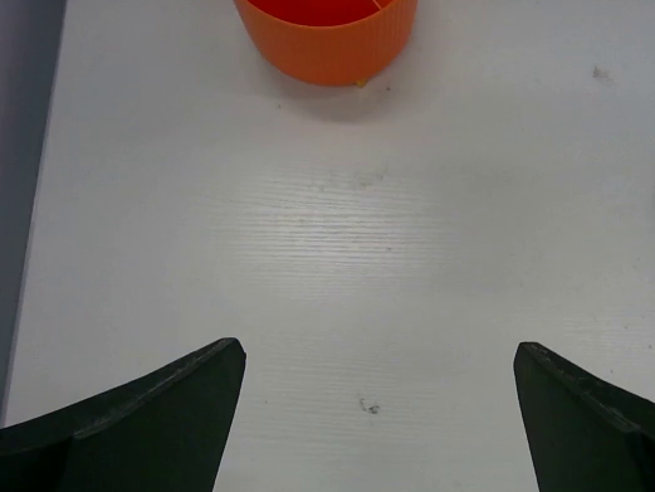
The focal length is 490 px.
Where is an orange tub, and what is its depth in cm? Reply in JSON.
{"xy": [327, 34], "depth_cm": 34.5}
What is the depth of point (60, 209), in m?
0.404
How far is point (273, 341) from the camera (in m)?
0.393
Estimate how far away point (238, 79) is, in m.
0.426
